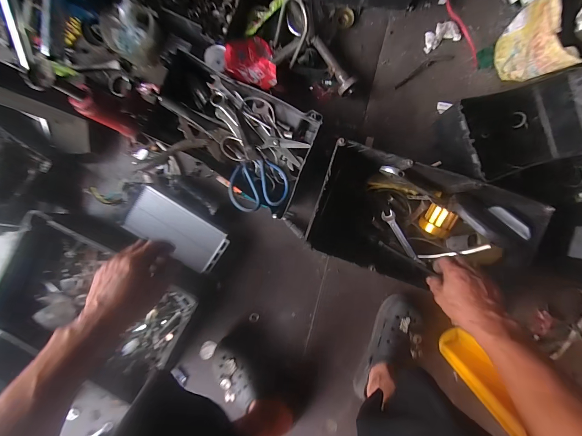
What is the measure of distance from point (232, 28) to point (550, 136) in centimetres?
69.6

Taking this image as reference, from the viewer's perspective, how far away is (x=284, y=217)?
2.124ft

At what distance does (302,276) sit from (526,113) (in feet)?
1.951

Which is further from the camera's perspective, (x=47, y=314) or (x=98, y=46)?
(x=98, y=46)

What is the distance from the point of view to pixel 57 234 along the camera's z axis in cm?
59.3

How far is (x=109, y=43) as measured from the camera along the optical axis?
0.632m

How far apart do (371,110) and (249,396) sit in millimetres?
687

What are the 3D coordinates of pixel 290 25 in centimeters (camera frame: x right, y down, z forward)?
(-0.2, -43.8, 64.8)

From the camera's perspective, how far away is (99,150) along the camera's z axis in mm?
658

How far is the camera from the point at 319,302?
2.194 ft

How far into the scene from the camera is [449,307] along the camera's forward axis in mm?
408

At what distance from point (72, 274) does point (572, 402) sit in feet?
2.730

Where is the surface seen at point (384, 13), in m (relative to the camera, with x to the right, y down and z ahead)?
(0.211, -0.462, 0.643)

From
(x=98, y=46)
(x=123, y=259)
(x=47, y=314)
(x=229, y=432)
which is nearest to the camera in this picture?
(x=123, y=259)

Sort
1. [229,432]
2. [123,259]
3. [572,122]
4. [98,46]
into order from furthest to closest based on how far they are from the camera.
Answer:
[98,46]
[572,122]
[229,432]
[123,259]

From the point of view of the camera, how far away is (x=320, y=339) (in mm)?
670

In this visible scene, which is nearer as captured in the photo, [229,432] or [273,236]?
[229,432]

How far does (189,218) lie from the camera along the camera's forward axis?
2.057ft

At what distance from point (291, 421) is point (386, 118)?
0.718 metres

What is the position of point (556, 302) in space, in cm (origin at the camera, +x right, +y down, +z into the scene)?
(60.8, 19.4, 65.1)

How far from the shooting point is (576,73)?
1.663ft

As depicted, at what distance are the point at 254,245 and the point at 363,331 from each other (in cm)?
33.0

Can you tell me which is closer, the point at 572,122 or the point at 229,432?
the point at 229,432
